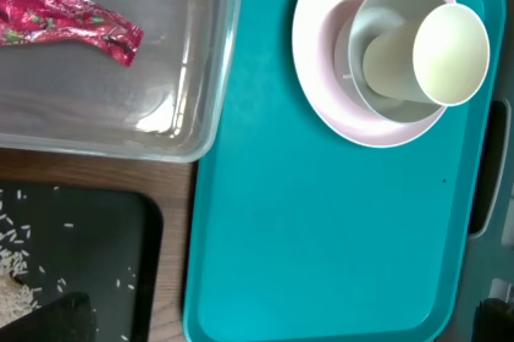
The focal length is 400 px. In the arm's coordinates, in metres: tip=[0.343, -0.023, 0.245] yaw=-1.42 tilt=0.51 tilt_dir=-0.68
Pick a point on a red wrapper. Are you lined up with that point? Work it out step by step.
Red wrapper: at (14, 7)
Going straight down, the gripper lands at: (167, 179)
Offset right in the image ~ -0.094 m
Offset up in the image ~ 0.118 m
Image right, in the arm's axes = (cos(yaw), sin(yaw)) = (cos(-1.42), sin(-1.42)) = (0.150, -0.989)
Image up, in the arm's axes = (-sin(yaw), cos(yaw)) = (0.989, 0.150)
Move = offset right * image right + offset up * image up = -0.094 * (0.150, -0.989) + 0.118 * (0.989, 0.150) = (0.103, 0.111) m
New position = tip + move = (0.343, -0.023) + (0.103, 0.111) = (0.446, 0.088) m
Distance to move = sqrt(0.103**2 + 0.111**2) = 0.151 m
Lined up (within 0.02 m)? 0.151 >= 0.02, so no
